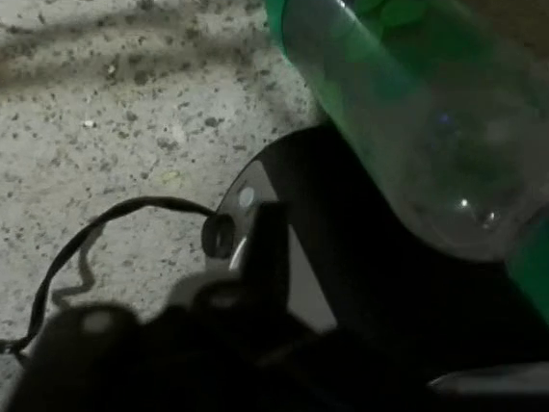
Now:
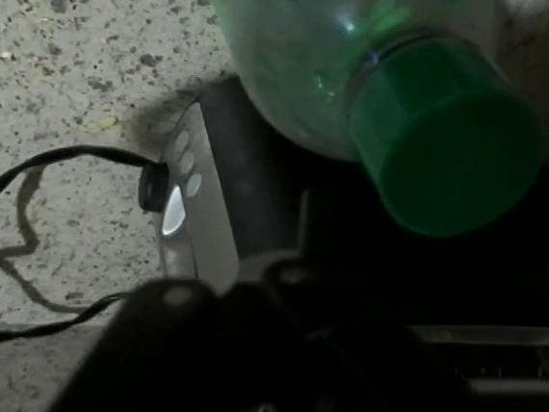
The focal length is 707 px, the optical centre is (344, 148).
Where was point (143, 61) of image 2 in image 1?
[207, 123]
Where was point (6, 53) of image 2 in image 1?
[88, 121]
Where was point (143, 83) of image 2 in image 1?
[205, 141]
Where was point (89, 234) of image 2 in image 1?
[140, 272]
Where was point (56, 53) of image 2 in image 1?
[132, 119]
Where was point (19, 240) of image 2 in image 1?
[78, 281]
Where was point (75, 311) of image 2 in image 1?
hidden
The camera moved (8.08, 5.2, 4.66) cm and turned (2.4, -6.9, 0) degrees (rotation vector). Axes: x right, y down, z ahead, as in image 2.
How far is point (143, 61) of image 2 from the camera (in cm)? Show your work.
In image 1: (207, 123)
Lens distortion: small
With the camera's turn undone = (207, 123) rotated by (-2.4, 6.9, 0) degrees = (294, 153)
Disparity in x = 294 - 143 = 151 px
Pixels from centre = 294 - 344 = -50 px
Depth = (focal length × move right - pixels from centre × move ahead) / disparity = (707 × 8.08 - (-50) × 4.66) / 151 = (5712.56 - (-233)) / 151 = 5945.56 / 151 = 39.4 cm
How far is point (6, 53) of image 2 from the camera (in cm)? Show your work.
In image 1: (88, 121)
Lens distortion: small
With the camera's turn undone = (88, 121) rotated by (-2.4, 6.9, 0) degrees = (181, 151)
Disparity in x = 181 - 6 = 175 px
Pixels from centre = 181 - 344 = -163 px
Depth = (focal length × move right - pixels from centre × move ahead) / disparity = (707 × 8.08 - (-163) × 4.66) / 175 = (5712.56 - (-759.58)) / 175 = 6472.14 / 175 = 37.0 cm
